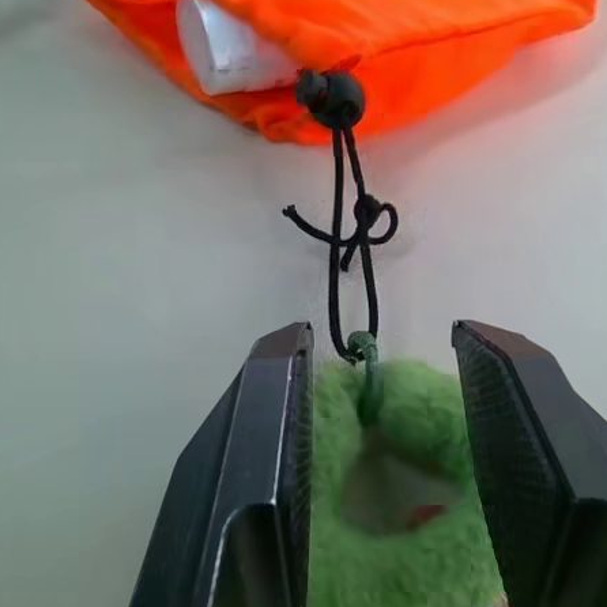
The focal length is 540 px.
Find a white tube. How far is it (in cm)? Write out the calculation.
Location: (229, 48)
Opposite edges: (177, 23), (269, 88)
Size in the image = sqrt((269 - 177)**2 + (88 - 23)**2) = 113 px
Real size ~ 3.6 cm
Distance = focal length * real size / size in the image = 540 * 3.6 / 113 = 17.2 cm
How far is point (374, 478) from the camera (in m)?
0.11
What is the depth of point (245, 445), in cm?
6.5
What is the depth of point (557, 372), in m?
0.07
